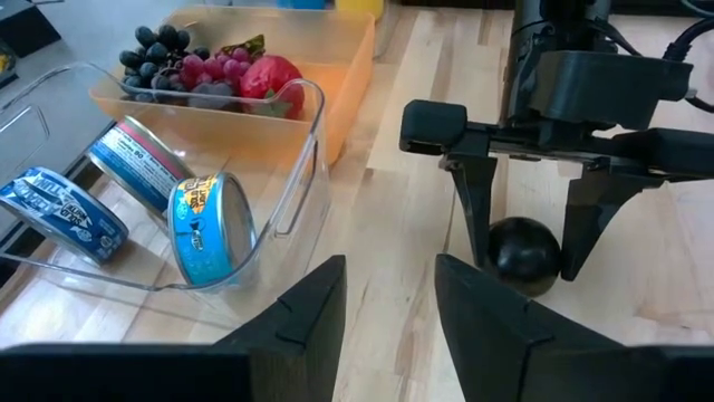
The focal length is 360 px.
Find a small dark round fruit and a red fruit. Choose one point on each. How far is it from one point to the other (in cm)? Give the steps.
Small dark round fruit: at (524, 249), depth ≈ 23.3 cm
Red fruit: at (271, 72), depth ≈ 35.9 cm
Offset in the image plane ≈ 25.3 cm
Depth offset = 35.9 - 23.3 = 12.6 cm
Straight-line distance = √(offset in the image plane² + depth offset²) = √(25.3² + 12.6²) = 28.3 cm
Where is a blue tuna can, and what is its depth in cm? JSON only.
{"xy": [58, 208], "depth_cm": 25.0}
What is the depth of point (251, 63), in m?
0.417
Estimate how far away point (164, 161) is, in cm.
28.1
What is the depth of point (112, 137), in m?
0.277
